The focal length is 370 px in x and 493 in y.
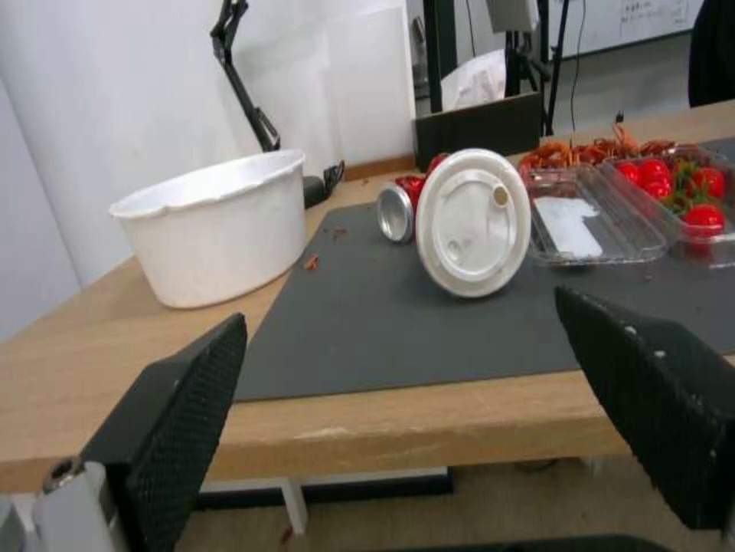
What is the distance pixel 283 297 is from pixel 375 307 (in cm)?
11.0

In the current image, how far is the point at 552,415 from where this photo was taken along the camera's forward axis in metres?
0.20

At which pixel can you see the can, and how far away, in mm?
(398, 211), 429 mm

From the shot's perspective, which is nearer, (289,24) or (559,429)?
(559,429)

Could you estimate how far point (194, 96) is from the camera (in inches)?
32.84

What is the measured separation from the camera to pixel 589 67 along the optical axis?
2.47 metres

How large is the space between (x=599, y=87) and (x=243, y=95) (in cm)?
265.8

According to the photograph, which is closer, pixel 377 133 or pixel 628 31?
pixel 377 133

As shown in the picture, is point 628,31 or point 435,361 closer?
point 435,361

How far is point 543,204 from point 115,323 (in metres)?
0.49

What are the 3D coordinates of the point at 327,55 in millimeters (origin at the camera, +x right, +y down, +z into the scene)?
(-78, -354, 777)

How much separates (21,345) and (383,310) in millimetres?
429

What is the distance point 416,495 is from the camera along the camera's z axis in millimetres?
1134

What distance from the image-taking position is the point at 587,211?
37.2 centimetres

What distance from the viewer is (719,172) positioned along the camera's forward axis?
345 millimetres

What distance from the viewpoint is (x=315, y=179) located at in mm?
716

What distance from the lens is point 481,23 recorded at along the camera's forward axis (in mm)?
2489

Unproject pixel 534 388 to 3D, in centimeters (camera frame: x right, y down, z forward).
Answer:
(10.0, 4.7, 22.1)
